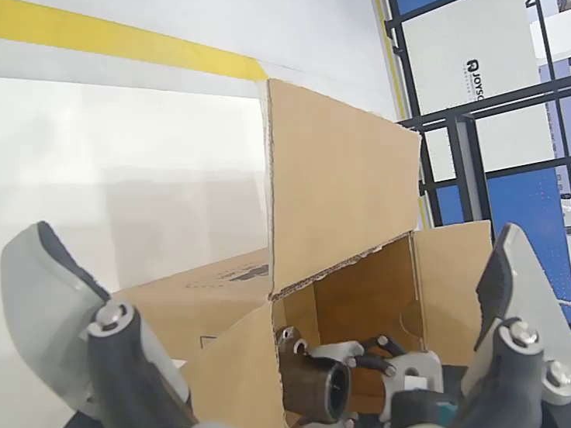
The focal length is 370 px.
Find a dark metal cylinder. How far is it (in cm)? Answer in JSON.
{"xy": [316, 384], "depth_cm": 30.4}
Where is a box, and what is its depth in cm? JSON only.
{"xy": [385, 265], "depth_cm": 48.4}
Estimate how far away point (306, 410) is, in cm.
30.9
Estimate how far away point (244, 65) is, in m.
1.448
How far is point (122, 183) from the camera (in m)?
0.313
